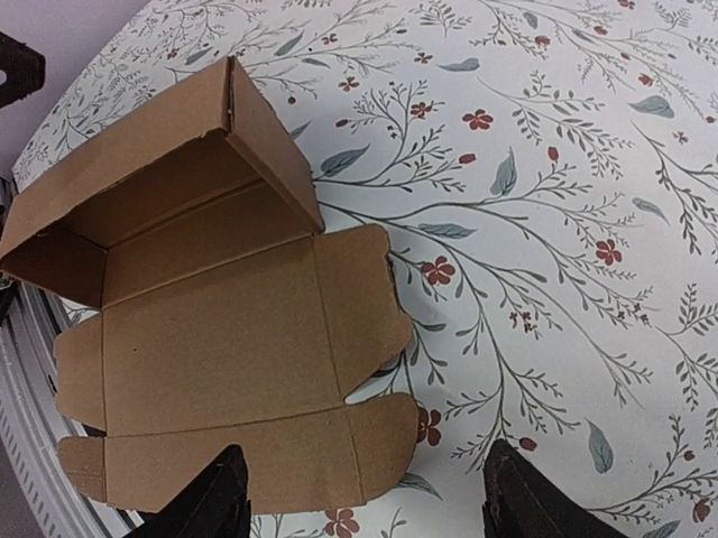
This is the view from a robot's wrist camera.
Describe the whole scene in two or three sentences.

A partly folded brown cardboard box lies on a white surface printed with vines, grey-green leaves and small red flowers. Its far end is folded up into a box shape, while the flaps nearer the camera lie spread out. Dark gripper parts show along the bottom edge and at the upper left.

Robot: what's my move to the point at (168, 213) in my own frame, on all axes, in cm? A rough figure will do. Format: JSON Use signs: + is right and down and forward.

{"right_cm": -13, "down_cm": -2, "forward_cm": 17}

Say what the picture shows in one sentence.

The picture shows a brown cardboard box, partly folded, on a floral-patterned surface, with dark gripper fingers in view.

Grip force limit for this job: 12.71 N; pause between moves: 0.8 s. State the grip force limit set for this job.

The grip force limit is 12.71 N.

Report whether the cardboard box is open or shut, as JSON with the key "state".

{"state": "open"}

